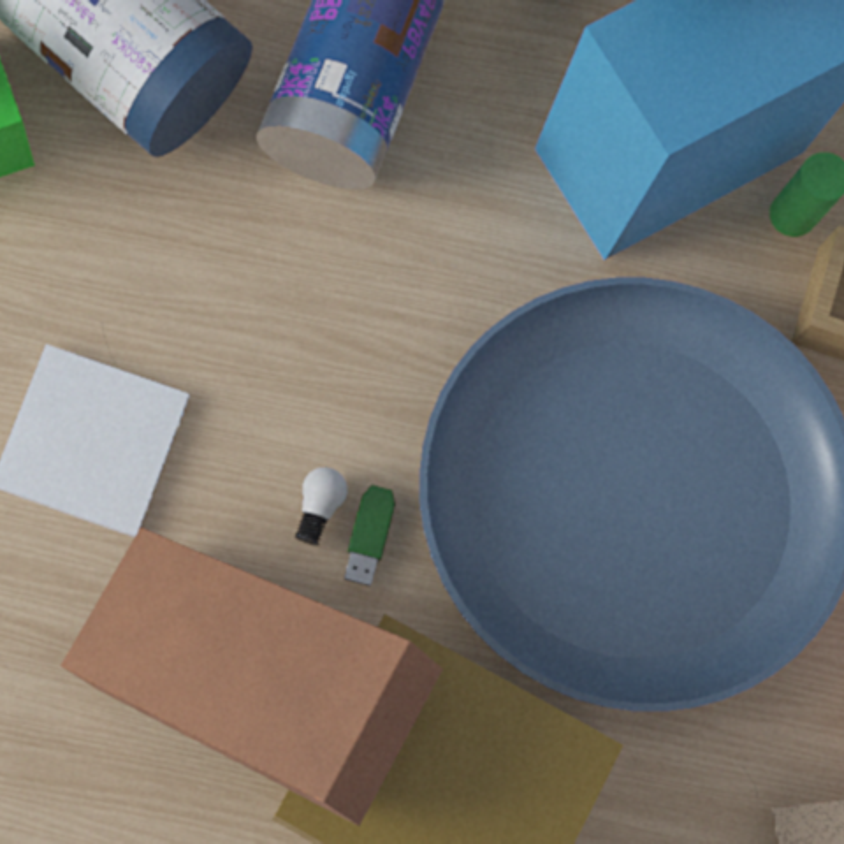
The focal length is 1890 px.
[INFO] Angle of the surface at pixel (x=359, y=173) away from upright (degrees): 0
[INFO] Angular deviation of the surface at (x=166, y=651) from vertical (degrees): 54
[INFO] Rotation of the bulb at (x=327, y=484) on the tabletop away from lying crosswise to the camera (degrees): 71
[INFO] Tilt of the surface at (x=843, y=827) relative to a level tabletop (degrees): 16
